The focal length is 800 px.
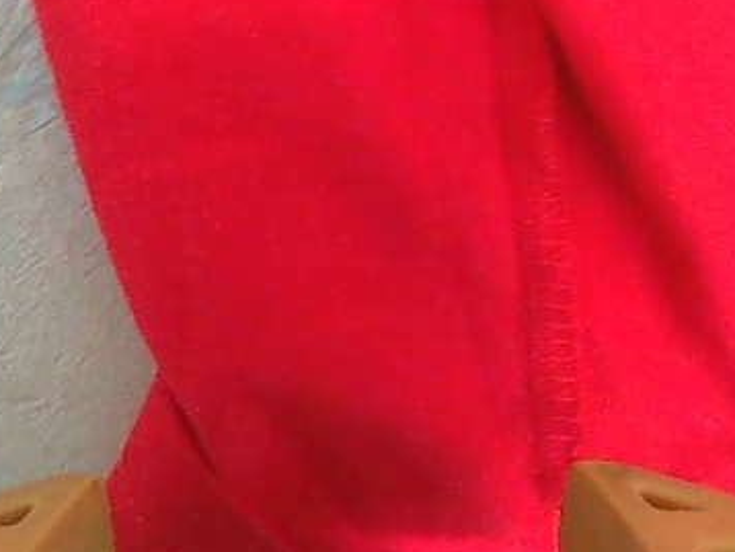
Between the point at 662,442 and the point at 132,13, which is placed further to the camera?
the point at 662,442

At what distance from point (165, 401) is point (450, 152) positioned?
0.176 feet

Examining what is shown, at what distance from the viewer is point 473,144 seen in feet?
0.37

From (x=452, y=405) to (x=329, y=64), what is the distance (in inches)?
2.04

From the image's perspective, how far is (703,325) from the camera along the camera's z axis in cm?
12.2

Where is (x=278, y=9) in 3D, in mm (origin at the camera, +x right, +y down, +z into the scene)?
(-12, -35, 103)

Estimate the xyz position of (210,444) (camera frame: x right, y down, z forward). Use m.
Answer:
(-0.023, 0.024, 0.116)

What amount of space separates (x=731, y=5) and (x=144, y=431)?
0.10 meters

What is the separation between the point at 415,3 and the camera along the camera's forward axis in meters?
0.11

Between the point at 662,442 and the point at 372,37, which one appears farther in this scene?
the point at 662,442

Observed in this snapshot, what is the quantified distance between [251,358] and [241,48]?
43mm

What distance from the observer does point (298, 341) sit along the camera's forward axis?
114mm

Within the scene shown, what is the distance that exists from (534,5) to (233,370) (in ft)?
0.21

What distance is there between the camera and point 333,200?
111 millimetres

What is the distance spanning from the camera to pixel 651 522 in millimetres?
79

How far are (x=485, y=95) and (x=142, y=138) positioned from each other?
47mm

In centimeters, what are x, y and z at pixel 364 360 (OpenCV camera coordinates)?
(-0.1, 1.2, 11.5)

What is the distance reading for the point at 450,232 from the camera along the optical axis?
0.374ft

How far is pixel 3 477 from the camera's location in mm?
116

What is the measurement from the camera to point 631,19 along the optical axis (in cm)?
10.9

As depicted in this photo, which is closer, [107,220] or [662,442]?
[107,220]
